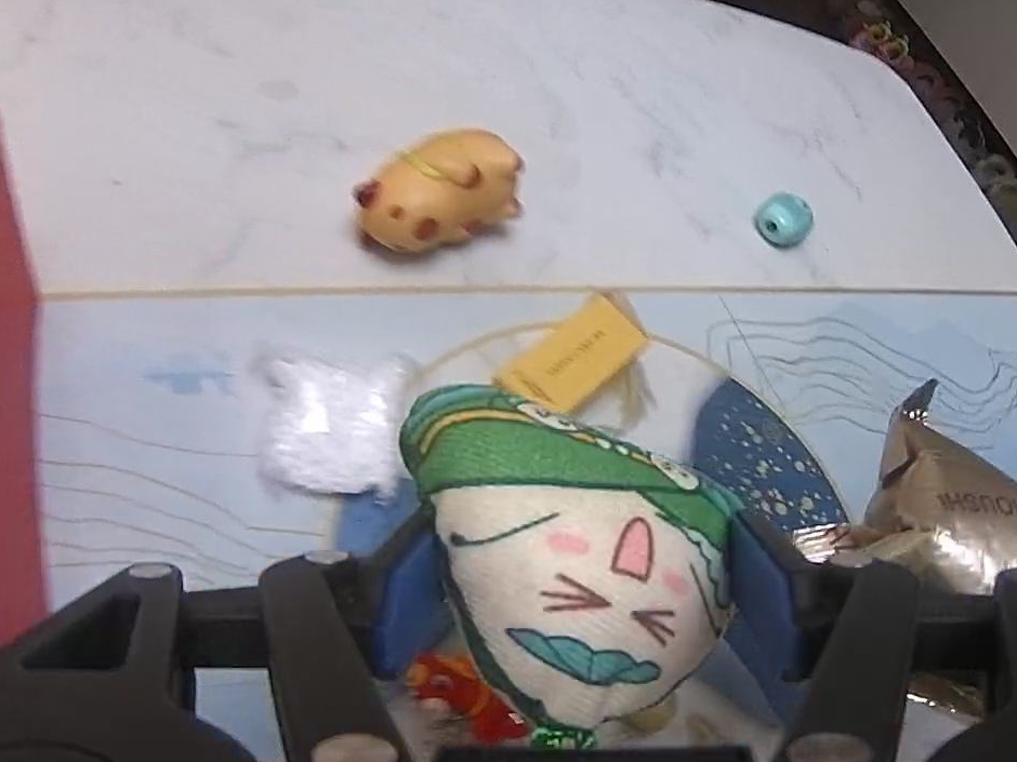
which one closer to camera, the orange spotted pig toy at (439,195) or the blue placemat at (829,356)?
orange spotted pig toy

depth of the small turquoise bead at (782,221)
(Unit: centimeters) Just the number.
45.4

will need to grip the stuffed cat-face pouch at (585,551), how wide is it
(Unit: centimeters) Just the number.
5.4

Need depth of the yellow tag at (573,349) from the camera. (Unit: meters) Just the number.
0.327

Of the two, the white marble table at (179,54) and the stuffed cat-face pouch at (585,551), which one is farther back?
white marble table

